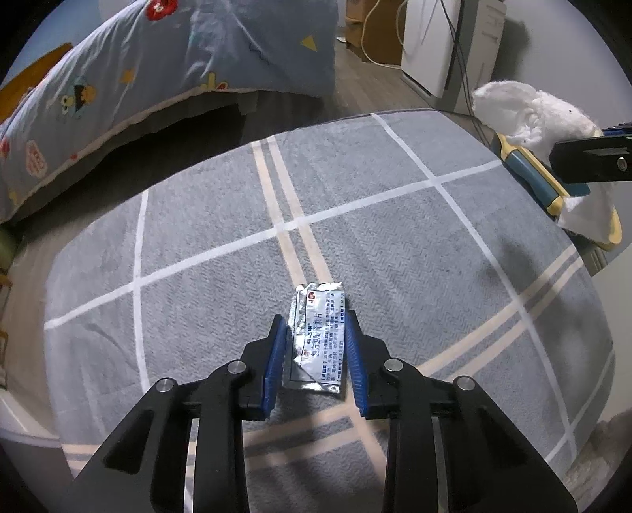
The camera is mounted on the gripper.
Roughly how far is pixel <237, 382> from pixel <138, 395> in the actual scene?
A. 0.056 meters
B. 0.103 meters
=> B
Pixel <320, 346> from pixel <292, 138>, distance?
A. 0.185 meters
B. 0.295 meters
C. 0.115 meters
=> A
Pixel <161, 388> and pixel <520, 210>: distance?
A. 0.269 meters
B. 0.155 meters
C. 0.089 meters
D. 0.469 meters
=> A
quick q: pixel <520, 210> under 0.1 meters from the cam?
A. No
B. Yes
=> A
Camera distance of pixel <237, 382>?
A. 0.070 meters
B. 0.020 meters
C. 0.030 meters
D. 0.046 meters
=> A
